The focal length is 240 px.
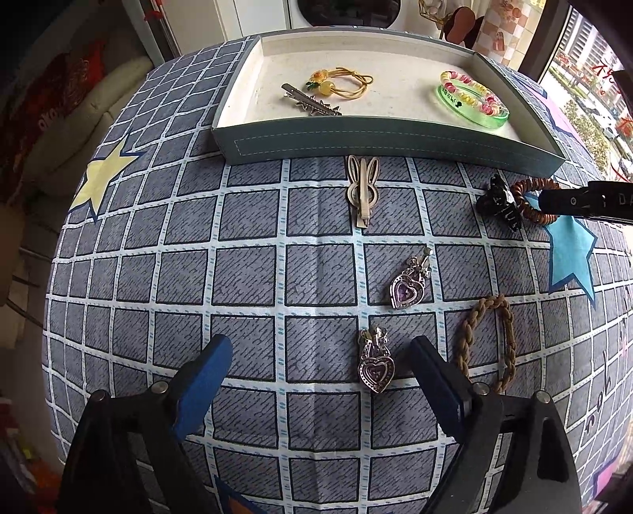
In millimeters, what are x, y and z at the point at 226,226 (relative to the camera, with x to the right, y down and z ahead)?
(-58, -27, 142)

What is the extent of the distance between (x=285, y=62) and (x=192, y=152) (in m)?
0.160

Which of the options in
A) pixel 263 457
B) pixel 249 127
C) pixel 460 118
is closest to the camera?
pixel 263 457

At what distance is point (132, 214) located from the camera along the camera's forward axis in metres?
0.152

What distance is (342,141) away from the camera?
139 mm

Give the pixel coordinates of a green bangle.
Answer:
(475, 106)

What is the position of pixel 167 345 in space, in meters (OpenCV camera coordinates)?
(-0.092, 0.045, 0.122)

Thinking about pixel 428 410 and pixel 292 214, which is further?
pixel 292 214

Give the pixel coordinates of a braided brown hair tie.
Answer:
(487, 340)

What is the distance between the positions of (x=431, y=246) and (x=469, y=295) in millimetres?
37

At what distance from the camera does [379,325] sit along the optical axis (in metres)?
0.121

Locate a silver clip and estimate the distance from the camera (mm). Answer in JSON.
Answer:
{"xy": [310, 103], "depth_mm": 162}

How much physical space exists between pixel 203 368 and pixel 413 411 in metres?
0.104

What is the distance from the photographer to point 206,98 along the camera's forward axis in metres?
0.193

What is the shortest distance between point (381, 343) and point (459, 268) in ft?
0.215

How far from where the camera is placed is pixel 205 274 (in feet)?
0.438

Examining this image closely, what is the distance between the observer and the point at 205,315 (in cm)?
12.6

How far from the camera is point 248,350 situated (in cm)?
12.0

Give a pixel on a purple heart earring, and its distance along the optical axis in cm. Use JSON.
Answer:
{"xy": [376, 363], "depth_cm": 11.2}

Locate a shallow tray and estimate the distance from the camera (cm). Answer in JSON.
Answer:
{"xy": [387, 146], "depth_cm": 14.3}

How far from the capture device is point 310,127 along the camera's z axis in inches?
4.99

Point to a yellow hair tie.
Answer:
(344, 81)

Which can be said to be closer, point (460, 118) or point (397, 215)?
point (397, 215)
